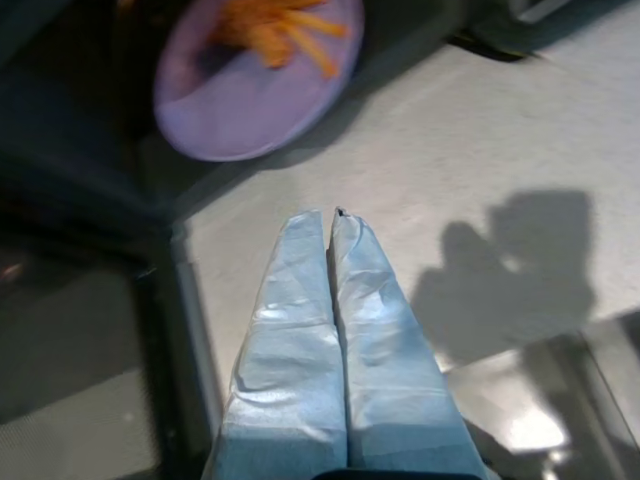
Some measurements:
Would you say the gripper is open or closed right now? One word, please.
Closed
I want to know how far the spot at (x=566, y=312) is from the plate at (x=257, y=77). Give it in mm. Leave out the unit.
319
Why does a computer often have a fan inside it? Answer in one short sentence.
A fan moves air through the computer to keep its parts from overheating.
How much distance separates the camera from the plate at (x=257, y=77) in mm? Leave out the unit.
458
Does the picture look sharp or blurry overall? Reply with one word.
Blurry
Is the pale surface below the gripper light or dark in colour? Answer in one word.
Light
